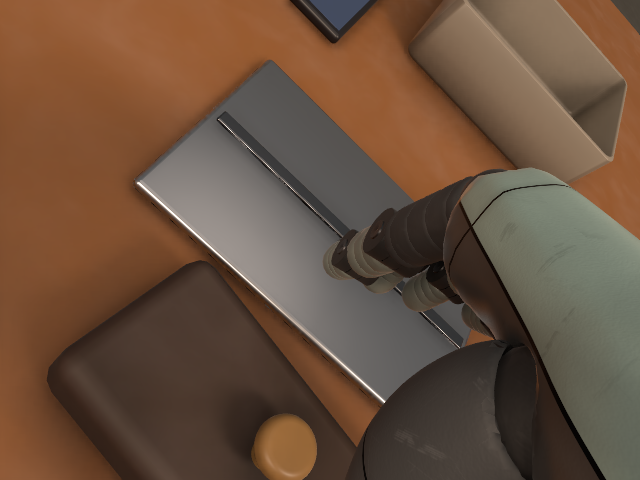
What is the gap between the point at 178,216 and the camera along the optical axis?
0.840 feet

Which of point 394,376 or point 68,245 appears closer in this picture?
point 68,245

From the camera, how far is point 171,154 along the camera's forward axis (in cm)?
26.6

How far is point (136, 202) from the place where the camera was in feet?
0.833

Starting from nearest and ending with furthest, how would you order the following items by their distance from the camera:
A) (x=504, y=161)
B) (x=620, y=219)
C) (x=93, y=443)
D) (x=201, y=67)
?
1. (x=93, y=443)
2. (x=201, y=67)
3. (x=504, y=161)
4. (x=620, y=219)

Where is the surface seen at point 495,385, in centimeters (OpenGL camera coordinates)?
(2.8, -2.3, -9.6)

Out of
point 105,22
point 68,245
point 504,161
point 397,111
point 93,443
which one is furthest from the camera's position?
point 504,161

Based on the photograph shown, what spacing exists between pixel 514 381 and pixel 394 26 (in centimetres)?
37.2

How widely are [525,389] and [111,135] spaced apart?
0.217 m

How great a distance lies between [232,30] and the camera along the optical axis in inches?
12.96

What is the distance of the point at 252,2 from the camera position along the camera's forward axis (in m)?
0.348

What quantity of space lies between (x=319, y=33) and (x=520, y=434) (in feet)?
1.058

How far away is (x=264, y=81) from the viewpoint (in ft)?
1.045

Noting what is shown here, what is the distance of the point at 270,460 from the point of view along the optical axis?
0.629ft

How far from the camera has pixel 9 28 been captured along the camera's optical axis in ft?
0.830

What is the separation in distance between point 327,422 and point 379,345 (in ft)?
0.221

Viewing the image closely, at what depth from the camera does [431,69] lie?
0.415 metres

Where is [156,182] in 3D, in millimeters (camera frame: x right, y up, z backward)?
(-69, 24, -256)

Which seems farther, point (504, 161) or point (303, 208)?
point (504, 161)

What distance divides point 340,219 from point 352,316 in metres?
0.051

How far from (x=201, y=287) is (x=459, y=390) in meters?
0.142

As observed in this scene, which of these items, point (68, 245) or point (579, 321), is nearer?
point (579, 321)

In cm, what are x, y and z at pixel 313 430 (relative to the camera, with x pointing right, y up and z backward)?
(-0.2, -7.0, -22.5)
